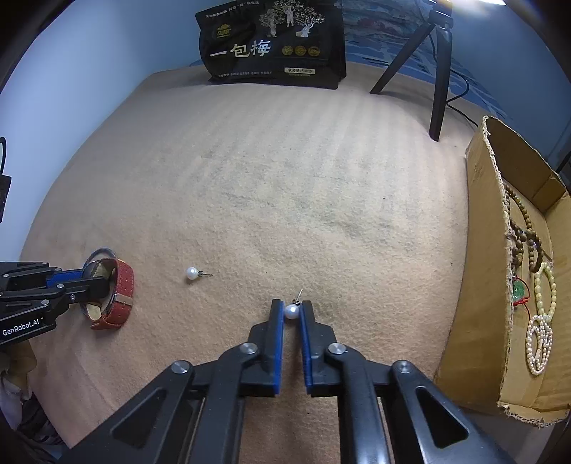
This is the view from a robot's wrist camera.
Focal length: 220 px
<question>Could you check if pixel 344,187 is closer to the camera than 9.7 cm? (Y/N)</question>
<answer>N</answer>
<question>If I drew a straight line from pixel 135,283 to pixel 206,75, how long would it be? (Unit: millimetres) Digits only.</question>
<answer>424</answer>
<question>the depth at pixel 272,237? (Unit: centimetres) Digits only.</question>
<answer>15.0</answer>
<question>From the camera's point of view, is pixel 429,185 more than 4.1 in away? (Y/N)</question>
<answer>Y</answer>
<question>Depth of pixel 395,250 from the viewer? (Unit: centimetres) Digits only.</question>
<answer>13.8</answer>
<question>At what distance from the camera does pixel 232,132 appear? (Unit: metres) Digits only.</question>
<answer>0.212</answer>
